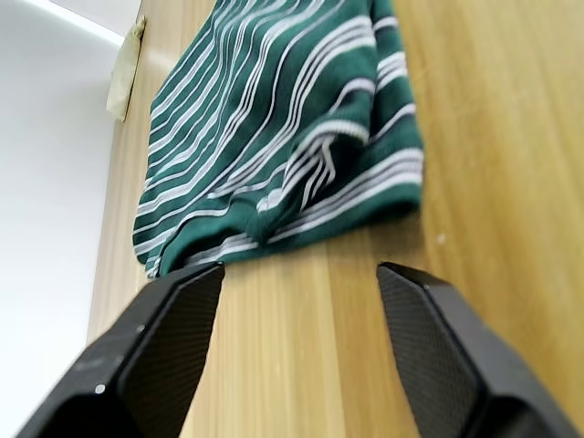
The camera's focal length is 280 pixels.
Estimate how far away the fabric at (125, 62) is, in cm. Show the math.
Actual span ≈ 18.7 cm
Endpoints: (114, 115), (134, 25)
Span in the image = √((134 - 114)² + (115 - 25)²) = 92 px
Distance from the camera = focal length × actual span / span in the image = 280 × 18.7 / 92 = 56.9 cm
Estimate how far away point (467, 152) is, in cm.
9.0
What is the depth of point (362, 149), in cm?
11.1
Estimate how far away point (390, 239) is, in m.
0.11
